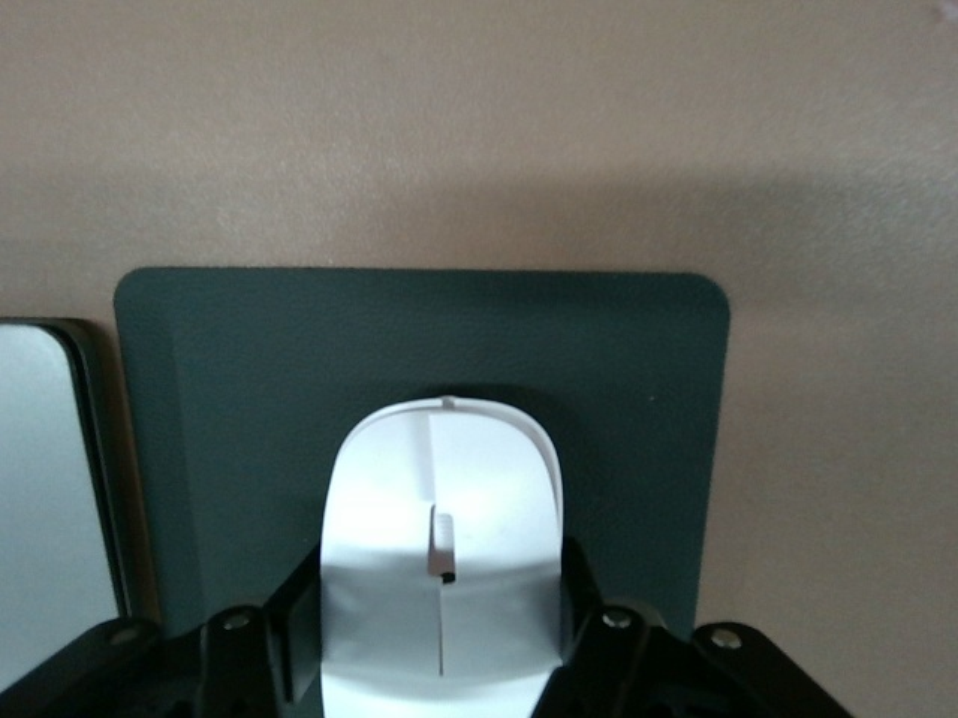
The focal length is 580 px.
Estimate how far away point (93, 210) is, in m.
0.147
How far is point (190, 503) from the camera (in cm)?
16.4
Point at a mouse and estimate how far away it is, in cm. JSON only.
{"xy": [440, 552], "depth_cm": 13.7}
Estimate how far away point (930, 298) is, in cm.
14.2
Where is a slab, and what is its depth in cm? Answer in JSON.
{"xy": [44, 479], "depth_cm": 15.4}
